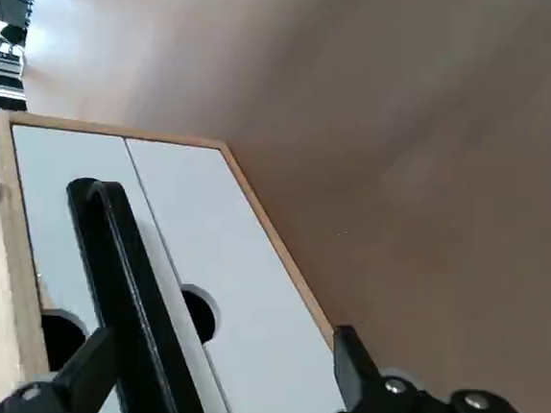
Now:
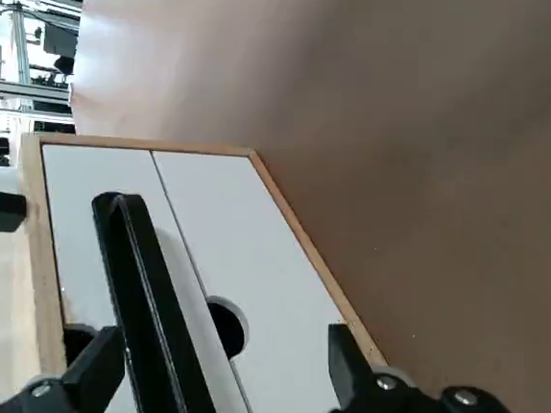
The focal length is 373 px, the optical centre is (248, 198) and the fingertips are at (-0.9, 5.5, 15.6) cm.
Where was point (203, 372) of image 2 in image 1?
[185, 359]
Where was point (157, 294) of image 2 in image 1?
[139, 282]
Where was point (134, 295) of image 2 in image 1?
[113, 281]
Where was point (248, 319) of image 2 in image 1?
[220, 309]
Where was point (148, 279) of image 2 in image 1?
[130, 268]
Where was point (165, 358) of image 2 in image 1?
[148, 343]
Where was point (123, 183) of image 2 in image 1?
[96, 170]
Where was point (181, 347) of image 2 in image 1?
[163, 333]
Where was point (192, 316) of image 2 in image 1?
[171, 303]
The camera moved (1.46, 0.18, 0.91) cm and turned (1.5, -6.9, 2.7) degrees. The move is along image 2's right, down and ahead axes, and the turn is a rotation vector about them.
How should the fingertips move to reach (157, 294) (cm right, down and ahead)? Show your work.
Match in image 1: (139, 282)
Lens distortion: small
With the camera's turn undone = (139, 282) rotated by (-1.5, 6.9, -2.7) degrees = (190, 294)
Shift in x = 190 - 157 = 33 px
Pixels from centre = 190 - 248 = -58 px
Depth = (focal length × move right - pixels from centre × move ahead) / shift = (373 × 1.46 - (-58) × 0.91) / 33 = (544.58 - (-52.78)) / 33 = 597.36 / 33 = 18.1 cm
Right of the camera = (x - centre x) × depth / focal length = (157 - 248) × 18.1 / 373 = -4.4 cm
Down from the camera = (y - centre y) × depth / focal length = (294 - 198) × 18.1 / 373 = 4.7 cm
Offset = (right, down, depth) - fingertips = (-4.4, 4.7, 18.1) - (-0.9, 5.5, 15.6) = (-3.5, -0.8, 2.5) cm
Would closing now pinch that exact spot? no
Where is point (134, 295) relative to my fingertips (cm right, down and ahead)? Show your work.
Match in image 1: (113, 281)
Lens distortion: small
With the camera's turn undone = (113, 281) rotated by (-1.5, 6.9, -2.7) degrees = (165, 293)
Shift in x = 165 - 134 = 31 px
Pixels from centre = 165 - 248 = -83 px
Depth = (focal length × move right - pixels from centre × move ahead) / shift = (373 × 1.46 - (-83) × 0.91) / 31 = (544.58 - (-75.53)) / 31 = 620.11 / 31 = 20.0 cm
Right of the camera = (x - centre x) × depth / focal length = (134 - 248) × 20.0 / 373 = -6.1 cm
Down from the camera = (y - centre y) × depth / focal length = (295 - 198) × 20.0 / 373 = 5.2 cm
Offset = (right, down, depth) - fingertips = (-6.1, 5.2, 20.0) - (-0.9, 5.5, 15.6) = (-5.2, -0.3, 4.4) cm
Would closing now pinch that exact spot? no
